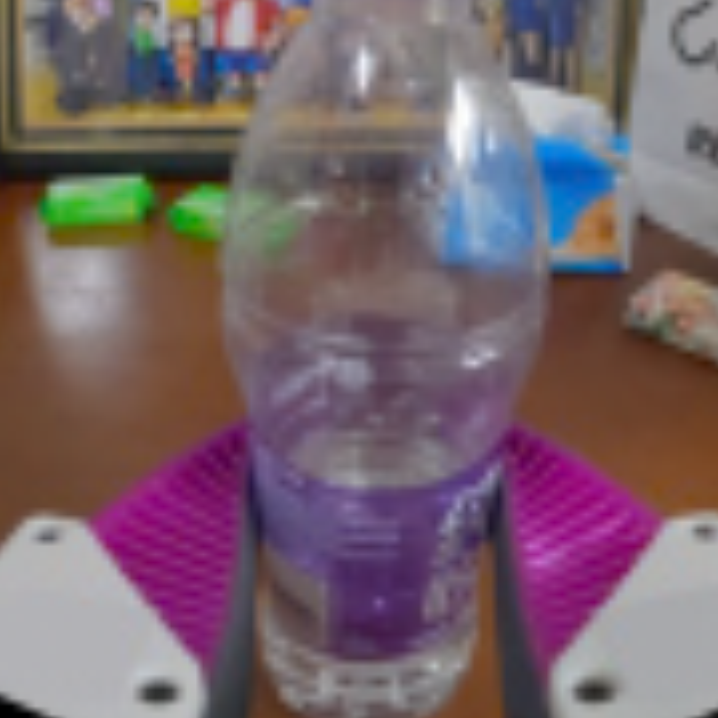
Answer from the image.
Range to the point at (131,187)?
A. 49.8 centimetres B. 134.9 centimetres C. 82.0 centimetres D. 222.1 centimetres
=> A
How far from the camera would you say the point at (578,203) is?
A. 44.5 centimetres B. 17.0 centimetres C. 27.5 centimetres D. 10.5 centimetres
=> A
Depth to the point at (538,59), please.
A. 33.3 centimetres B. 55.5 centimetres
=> B
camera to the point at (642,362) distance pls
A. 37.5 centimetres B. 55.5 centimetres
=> A
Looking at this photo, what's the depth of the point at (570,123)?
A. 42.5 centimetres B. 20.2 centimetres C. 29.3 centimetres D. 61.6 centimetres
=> A
